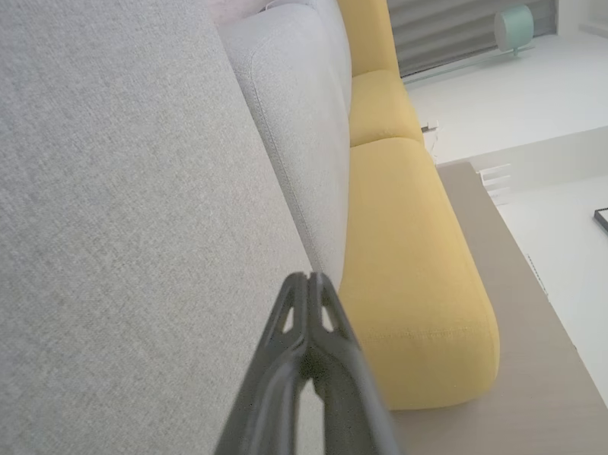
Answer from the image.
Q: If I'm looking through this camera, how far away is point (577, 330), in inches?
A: 50.2 in.
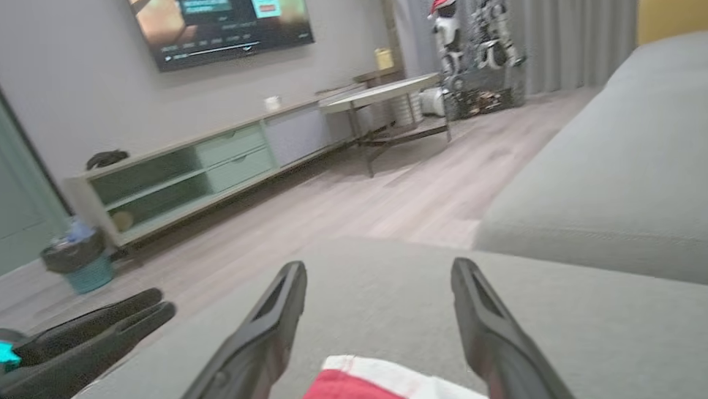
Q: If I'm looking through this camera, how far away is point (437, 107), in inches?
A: 139.8 in.
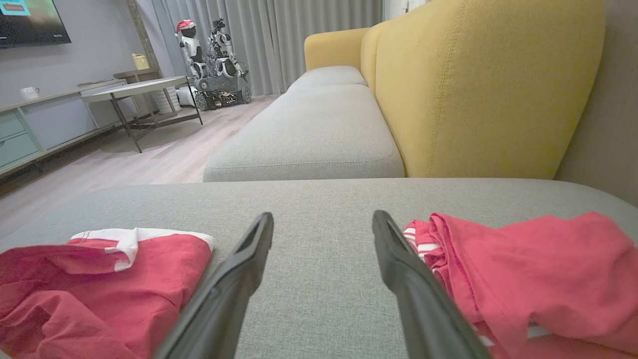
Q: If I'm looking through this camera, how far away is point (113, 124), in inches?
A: 89.9 in.
